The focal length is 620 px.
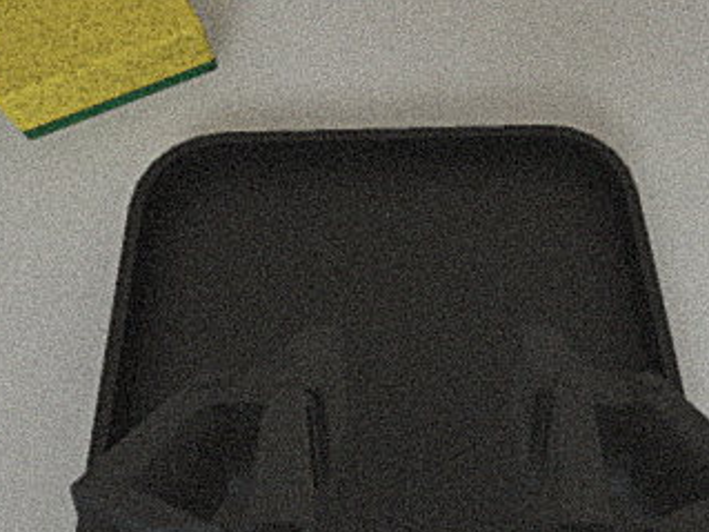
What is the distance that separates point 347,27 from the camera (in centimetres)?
32.8

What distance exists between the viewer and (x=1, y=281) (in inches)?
11.16

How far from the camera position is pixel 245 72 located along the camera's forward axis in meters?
0.320

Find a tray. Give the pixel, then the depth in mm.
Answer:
[416, 350], 254 mm

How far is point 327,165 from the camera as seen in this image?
292 mm

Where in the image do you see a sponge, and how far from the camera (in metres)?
(87, 43), 0.294 metres

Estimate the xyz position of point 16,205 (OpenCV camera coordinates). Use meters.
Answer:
(-0.148, -0.027, 0.298)

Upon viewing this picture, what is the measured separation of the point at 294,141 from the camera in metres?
0.279

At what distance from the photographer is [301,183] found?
0.289m

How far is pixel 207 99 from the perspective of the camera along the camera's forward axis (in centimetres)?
31.5

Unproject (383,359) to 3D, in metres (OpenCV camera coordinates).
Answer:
(0.013, 0.038, 0.254)

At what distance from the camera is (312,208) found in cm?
28.4
